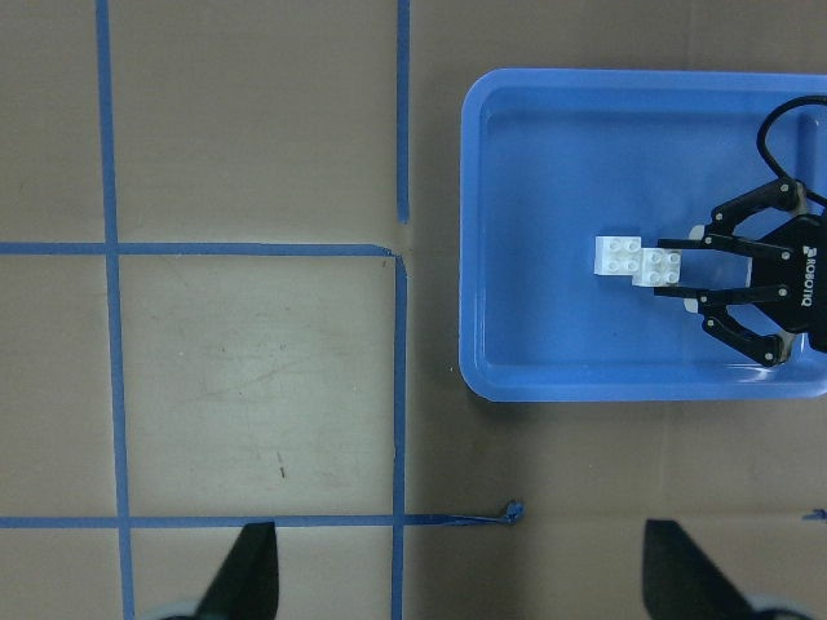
Where does the shallow blue plastic tray at (575, 155) sit relative to the end effector, in its frame, along all three axes?
[A] right by 4.6in, down by 5.9in, forward by 14.3in
[B] right by 4.6in, up by 5.9in, forward by 14.3in
[C] left by 4.6in, up by 5.9in, forward by 14.3in
[D] left by 4.6in, down by 5.9in, forward by 14.3in
B
